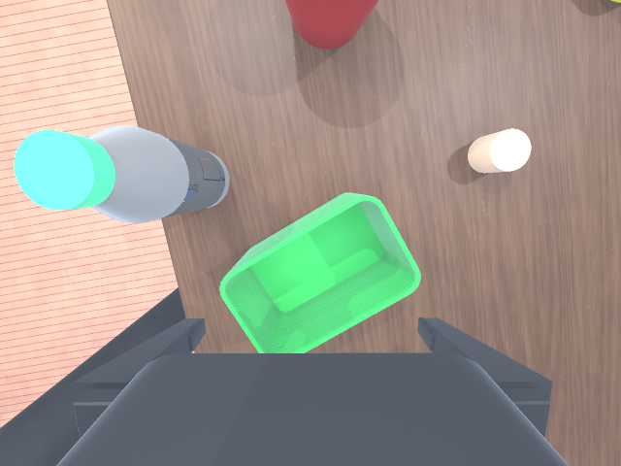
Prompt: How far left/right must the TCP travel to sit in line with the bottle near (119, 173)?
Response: 85 mm to the left

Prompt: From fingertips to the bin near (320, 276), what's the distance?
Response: roughly 149 mm

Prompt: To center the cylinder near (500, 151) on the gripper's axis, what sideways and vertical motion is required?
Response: 150 mm to the right, 86 mm up

